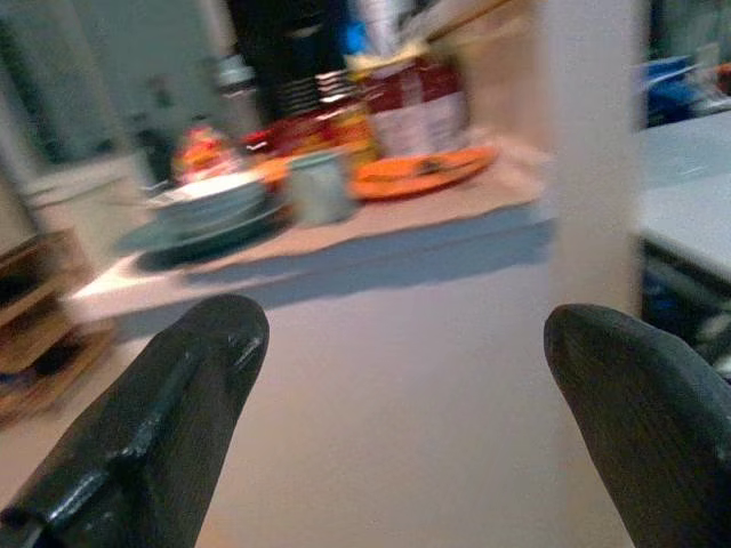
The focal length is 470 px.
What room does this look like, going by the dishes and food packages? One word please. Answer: Kitchen
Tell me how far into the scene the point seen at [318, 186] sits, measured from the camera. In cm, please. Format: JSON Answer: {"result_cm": 54.9}
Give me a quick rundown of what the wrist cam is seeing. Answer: Two dark gripper fingers frame the lower part of a blurry indoor view. Beyond them is a pale counter or ledge holding stacked dishes, a greenish cup-like container, an orange dish and some packages. A white post stands to the right, with another light surface behind it.
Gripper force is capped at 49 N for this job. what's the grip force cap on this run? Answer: The grip force is capped at 49 N.
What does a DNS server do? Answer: It translates domain names into IP addresses.
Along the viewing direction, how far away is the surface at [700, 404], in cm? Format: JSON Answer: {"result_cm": 6.2}
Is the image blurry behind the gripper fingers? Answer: Yes, the background is clearly blurred.
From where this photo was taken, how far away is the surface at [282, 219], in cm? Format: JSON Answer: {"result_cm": 62.6}
